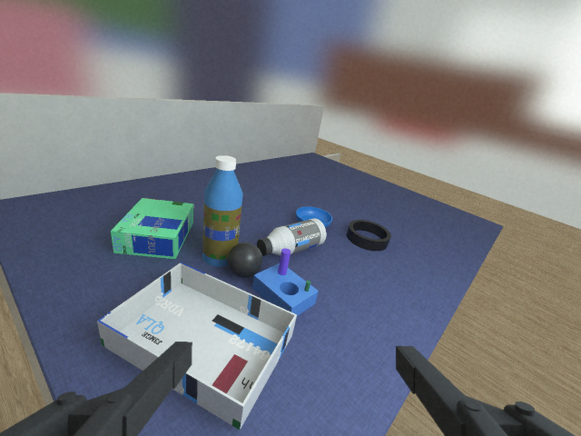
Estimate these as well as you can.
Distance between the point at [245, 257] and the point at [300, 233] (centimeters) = 12.7 cm
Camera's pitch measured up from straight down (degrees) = 63°
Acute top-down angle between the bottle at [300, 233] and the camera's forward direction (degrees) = 46°
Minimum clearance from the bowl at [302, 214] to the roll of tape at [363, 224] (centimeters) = 3.9 cm
